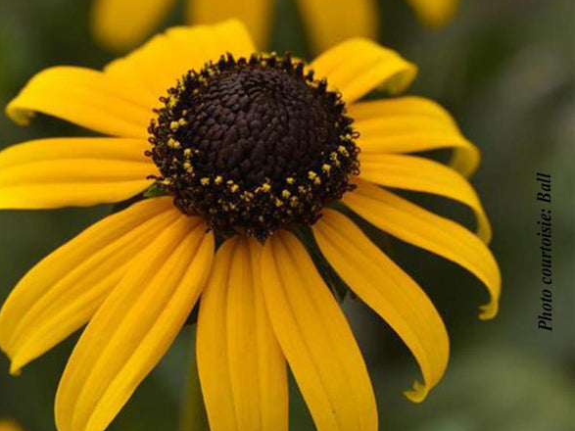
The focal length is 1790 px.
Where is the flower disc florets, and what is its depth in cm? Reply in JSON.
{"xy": [254, 144], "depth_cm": 17.1}
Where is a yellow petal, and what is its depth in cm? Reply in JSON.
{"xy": [319, 351], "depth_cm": 16.6}
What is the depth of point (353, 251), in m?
0.173
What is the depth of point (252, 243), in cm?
17.4
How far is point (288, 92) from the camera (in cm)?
17.4
